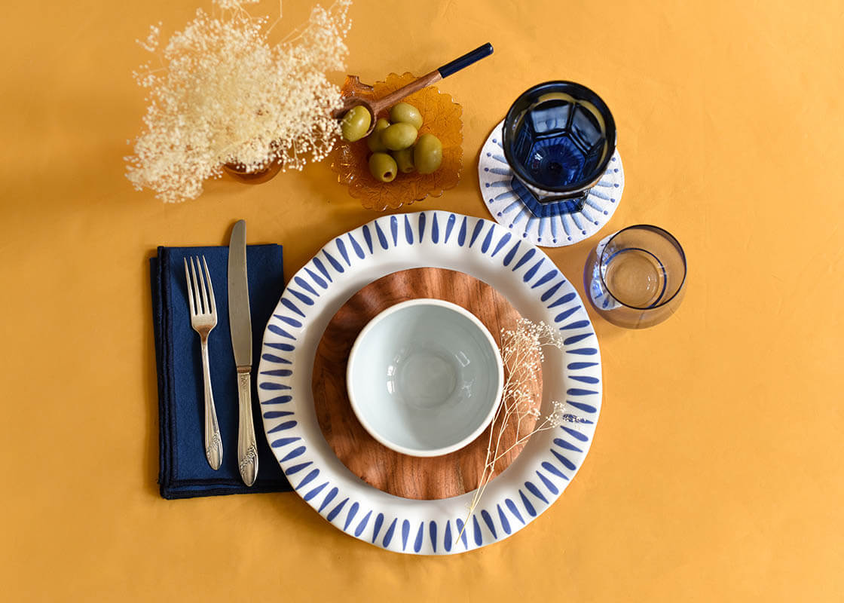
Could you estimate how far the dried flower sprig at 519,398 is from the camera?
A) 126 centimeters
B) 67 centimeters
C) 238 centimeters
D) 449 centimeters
B
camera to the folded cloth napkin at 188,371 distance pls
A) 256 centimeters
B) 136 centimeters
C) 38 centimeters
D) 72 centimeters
D
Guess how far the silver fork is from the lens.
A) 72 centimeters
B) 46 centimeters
A
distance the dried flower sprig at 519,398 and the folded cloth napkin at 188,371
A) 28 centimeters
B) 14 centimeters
A
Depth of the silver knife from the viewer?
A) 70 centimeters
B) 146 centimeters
A
